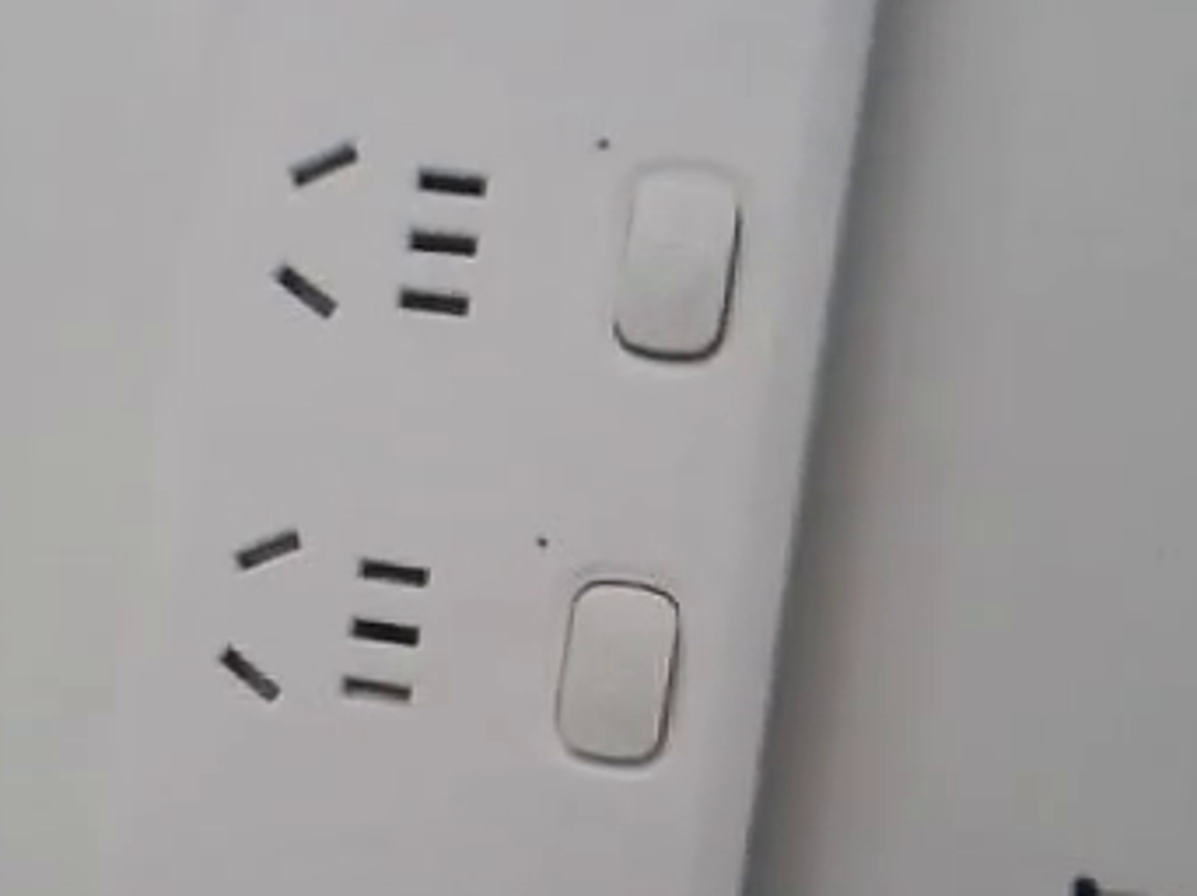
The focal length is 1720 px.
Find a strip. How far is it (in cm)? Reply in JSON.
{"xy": [488, 575], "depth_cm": 17.9}
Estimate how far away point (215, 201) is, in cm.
18.7
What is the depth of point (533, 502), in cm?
17.8
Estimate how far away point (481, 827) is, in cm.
17.8
